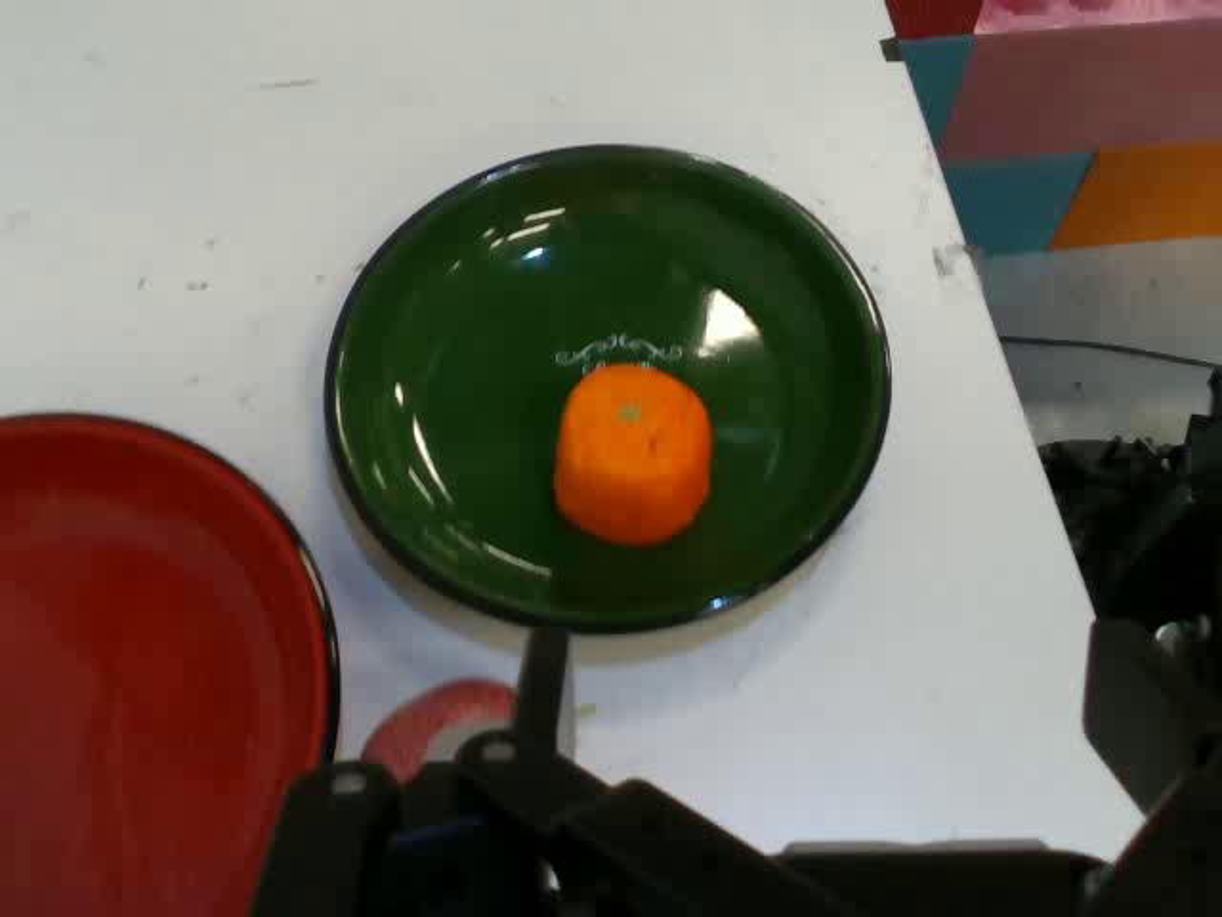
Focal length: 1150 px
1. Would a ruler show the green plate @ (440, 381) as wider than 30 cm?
No
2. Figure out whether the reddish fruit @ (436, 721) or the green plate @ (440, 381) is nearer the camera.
reddish fruit
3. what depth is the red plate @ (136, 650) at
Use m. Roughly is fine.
0.44
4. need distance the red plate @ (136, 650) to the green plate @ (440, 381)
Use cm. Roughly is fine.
16
